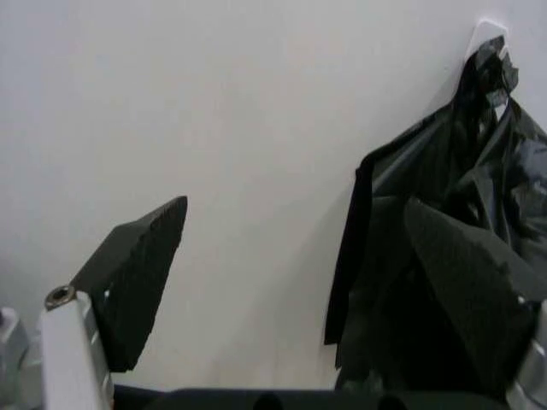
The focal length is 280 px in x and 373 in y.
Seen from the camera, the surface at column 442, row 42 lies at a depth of 409 mm.
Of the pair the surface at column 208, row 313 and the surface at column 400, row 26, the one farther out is the surface at column 208, row 313.
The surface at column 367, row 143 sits 440 mm from the camera.
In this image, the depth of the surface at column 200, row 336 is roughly 510 mm.
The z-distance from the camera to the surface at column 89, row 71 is 392 mm.
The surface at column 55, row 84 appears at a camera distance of 393 mm.
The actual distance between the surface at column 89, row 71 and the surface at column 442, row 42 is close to 517 mm.
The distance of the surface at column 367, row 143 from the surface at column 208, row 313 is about 351 mm.
